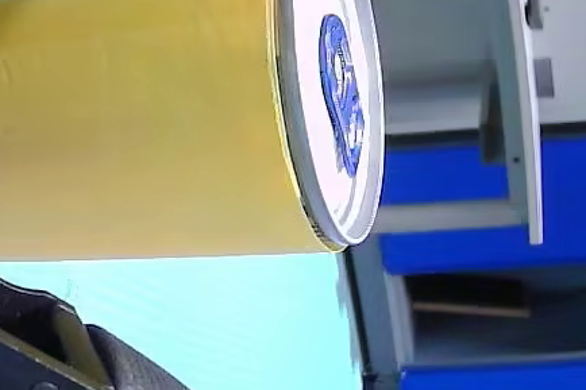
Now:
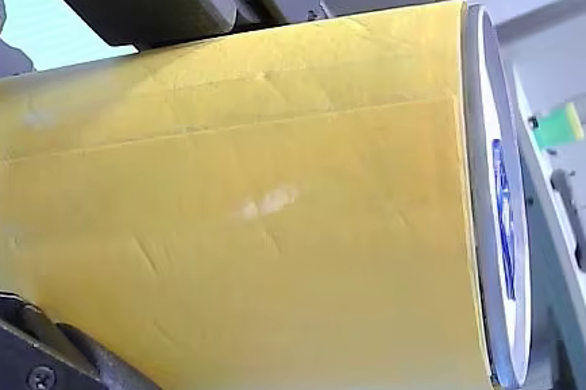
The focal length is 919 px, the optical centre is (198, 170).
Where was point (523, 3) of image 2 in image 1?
out of view
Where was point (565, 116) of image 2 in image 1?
out of view
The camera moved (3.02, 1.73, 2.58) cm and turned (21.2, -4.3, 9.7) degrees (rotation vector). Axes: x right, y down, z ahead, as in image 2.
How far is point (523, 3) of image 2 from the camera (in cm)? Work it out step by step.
Match in image 1: out of view, so can't triangulate
Estimated depth ≈ 248.1 cm
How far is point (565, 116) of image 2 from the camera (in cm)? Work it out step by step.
Match in image 1: out of view, so can't triangulate
Estimated depth ≈ 168.4 cm
